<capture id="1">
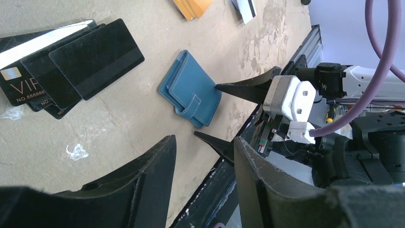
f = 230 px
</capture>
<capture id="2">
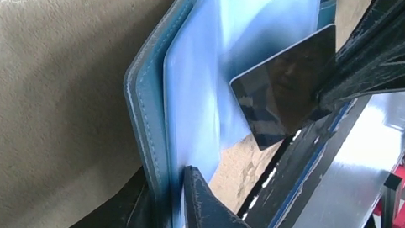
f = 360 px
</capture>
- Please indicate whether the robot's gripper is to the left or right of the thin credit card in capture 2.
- left
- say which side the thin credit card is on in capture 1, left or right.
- left
